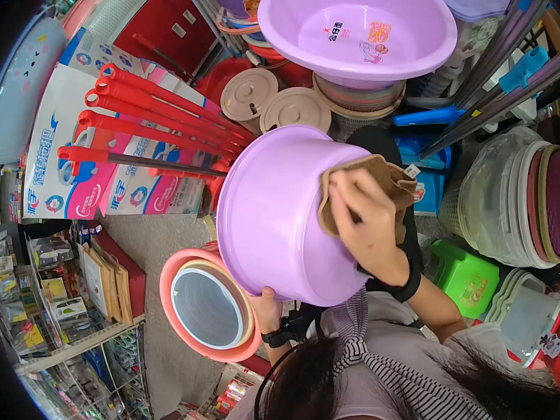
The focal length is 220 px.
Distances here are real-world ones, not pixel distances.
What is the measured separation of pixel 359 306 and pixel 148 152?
657 mm

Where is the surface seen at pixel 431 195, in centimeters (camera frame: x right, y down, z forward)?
(58.5, -5.6, 68.0)

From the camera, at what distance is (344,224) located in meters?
0.226

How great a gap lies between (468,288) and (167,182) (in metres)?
1.095

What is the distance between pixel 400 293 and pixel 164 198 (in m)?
0.774

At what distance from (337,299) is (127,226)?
134.8 centimetres

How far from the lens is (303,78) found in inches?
31.06

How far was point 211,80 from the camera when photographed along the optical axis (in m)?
0.862

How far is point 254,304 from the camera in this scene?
0.336 metres

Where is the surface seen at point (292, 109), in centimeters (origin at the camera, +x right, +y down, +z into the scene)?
(3.5, -30.1, 59.3)

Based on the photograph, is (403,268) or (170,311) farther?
(170,311)

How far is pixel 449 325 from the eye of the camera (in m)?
0.222

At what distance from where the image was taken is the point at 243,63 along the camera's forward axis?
813 mm

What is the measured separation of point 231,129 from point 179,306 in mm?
544

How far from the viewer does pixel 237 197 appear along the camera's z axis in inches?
11.65

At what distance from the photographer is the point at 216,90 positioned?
2.918ft

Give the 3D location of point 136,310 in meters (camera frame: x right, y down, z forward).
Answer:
(-1.006, 0.686, 1.115)

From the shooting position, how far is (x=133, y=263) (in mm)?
1132

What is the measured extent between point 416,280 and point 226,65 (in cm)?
106.4

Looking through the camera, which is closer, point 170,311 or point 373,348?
point 373,348
